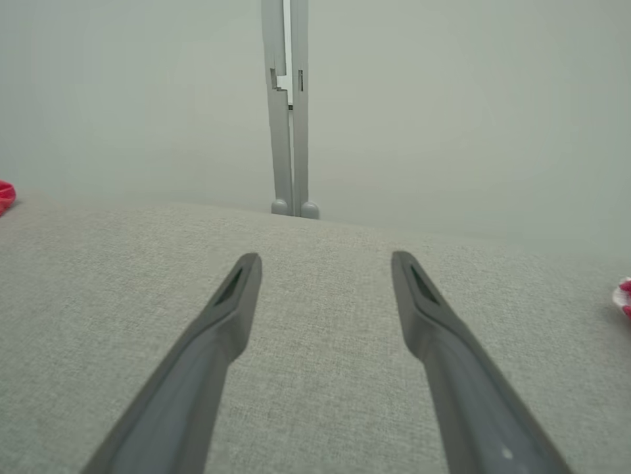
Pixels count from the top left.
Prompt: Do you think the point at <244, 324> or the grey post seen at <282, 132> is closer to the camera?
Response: Going with the point at <244, 324>.

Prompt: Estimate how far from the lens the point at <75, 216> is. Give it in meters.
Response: Roughly 0.38 m.

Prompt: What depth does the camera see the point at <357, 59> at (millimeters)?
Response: The depth is 553 mm.

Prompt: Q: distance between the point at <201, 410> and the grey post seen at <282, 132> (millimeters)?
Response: 637 mm or so.

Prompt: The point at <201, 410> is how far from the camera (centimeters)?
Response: 6 cm from the camera.

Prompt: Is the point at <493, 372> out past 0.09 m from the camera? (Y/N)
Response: N

